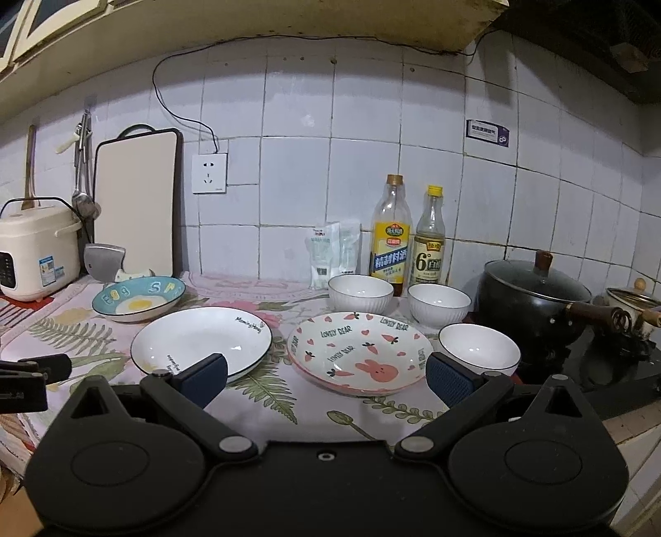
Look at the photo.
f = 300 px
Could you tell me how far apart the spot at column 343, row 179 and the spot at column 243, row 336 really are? Going straight from the spot at column 343, row 179 to the spot at column 243, row 336 covers 40.1 centimeters.
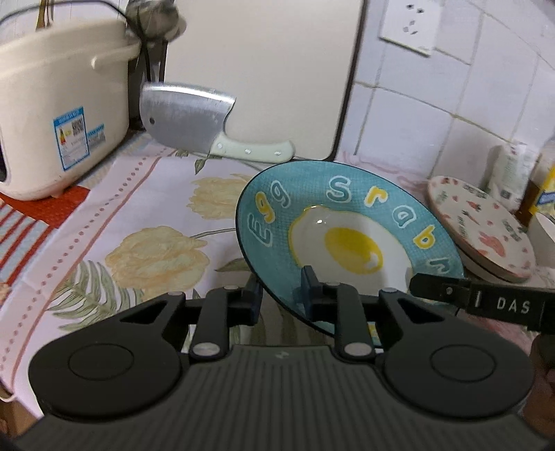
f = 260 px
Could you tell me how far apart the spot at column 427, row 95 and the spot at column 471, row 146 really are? Going straight from the spot at column 427, row 95 to the spot at column 471, row 146 covers 13.6 centimeters.
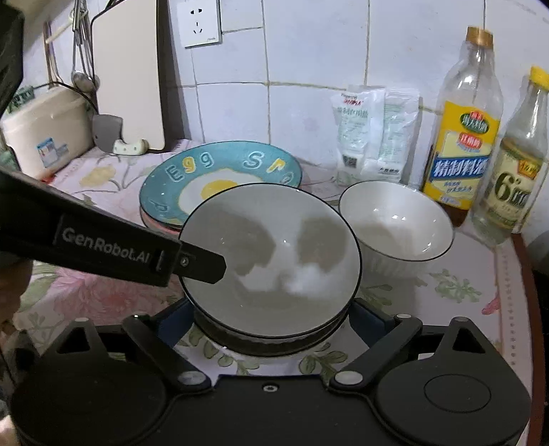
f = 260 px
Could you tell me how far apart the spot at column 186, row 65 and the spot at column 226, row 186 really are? Going straight from the spot at column 186, row 65 to the spot at column 226, row 186 covers 28.0 centimeters.
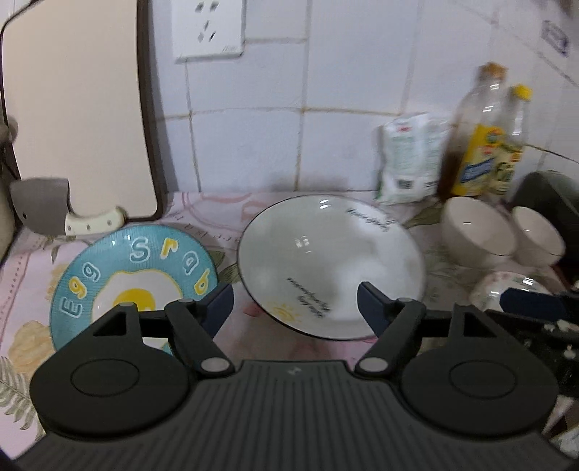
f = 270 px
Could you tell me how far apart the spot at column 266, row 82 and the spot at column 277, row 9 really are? Going straight from the spot at column 266, row 82 to the spot at column 277, row 9 covers 9.9 centimeters.
